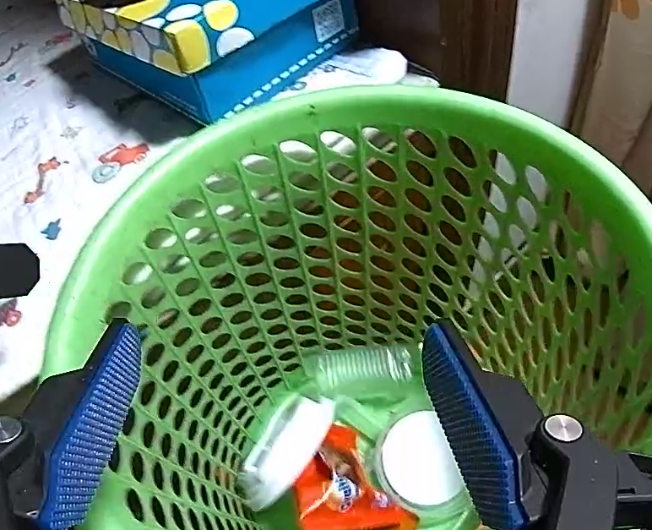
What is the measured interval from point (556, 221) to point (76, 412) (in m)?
0.240

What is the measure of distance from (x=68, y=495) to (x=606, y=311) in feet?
0.782

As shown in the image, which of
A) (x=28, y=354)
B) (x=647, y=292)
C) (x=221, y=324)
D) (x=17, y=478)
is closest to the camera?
(x=17, y=478)

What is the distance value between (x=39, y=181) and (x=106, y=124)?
0.072 metres

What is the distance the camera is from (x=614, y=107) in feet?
1.889

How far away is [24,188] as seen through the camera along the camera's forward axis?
33.7 centimetres

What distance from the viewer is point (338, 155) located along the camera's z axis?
289 millimetres

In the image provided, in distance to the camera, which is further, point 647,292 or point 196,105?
point 196,105

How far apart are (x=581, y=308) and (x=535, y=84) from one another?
1.239 ft

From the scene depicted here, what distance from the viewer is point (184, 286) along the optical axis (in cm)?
27.6

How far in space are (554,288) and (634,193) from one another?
0.263 feet

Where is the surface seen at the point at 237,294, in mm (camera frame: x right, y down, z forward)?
(-56, 19, 328)

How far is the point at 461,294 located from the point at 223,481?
197 mm

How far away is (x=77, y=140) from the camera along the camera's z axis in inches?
14.30

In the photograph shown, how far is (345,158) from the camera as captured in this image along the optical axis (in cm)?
29.1

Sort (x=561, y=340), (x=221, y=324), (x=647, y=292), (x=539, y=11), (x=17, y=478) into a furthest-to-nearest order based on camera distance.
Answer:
(x=539, y=11) > (x=221, y=324) > (x=561, y=340) > (x=647, y=292) > (x=17, y=478)

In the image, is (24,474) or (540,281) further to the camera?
(540,281)

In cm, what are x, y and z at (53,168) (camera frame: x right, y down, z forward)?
(-20.2, -6.8, 34.4)

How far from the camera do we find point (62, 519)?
68 millimetres

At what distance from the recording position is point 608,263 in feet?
0.732

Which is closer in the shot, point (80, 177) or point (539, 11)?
point (80, 177)

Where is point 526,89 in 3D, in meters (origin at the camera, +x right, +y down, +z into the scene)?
(0.226, -0.186, 0.523)

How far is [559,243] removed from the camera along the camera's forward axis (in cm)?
26.2
